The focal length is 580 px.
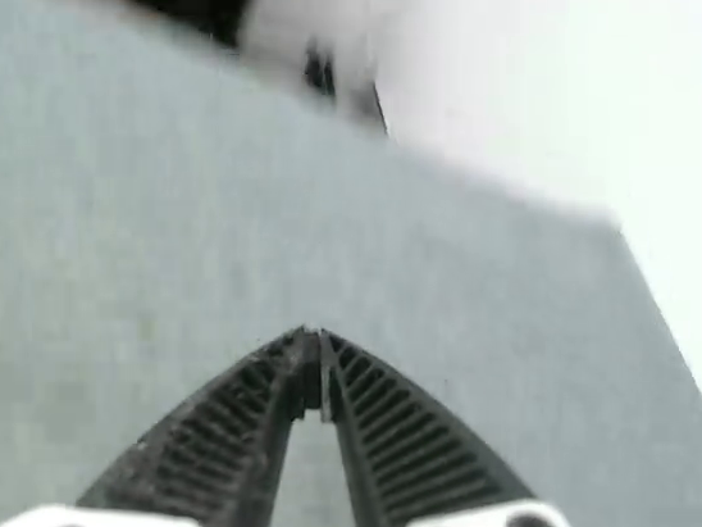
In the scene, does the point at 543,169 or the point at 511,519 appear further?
the point at 543,169

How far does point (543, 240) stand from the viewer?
0.464m

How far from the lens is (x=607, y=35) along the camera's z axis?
666mm

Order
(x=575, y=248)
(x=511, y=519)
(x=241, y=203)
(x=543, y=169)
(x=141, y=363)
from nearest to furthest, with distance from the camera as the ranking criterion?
(x=511, y=519) → (x=141, y=363) → (x=241, y=203) → (x=575, y=248) → (x=543, y=169)

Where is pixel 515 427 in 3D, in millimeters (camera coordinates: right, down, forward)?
(93, 92, 330)

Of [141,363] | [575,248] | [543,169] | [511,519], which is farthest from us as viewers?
[543,169]

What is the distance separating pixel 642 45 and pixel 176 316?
588 millimetres

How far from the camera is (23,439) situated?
0.243 metres

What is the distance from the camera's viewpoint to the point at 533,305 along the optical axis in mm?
406

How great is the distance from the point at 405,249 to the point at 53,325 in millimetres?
217

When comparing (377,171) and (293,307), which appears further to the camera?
(377,171)

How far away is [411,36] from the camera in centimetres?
94.2

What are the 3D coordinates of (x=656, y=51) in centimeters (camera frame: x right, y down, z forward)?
(32.8, -22.7, 62.0)

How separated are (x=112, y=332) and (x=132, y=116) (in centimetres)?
15.7

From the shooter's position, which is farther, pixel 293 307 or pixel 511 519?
pixel 293 307

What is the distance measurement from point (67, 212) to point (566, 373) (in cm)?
31.5

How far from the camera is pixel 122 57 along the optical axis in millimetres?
398

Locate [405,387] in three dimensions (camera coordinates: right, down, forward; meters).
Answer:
(0.010, 0.023, 0.110)

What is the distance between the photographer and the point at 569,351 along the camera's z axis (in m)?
0.389

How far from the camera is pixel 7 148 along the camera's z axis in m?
0.334

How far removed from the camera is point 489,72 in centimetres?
80.7

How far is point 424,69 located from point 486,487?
90.7 cm

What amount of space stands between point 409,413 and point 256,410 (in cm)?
2.7
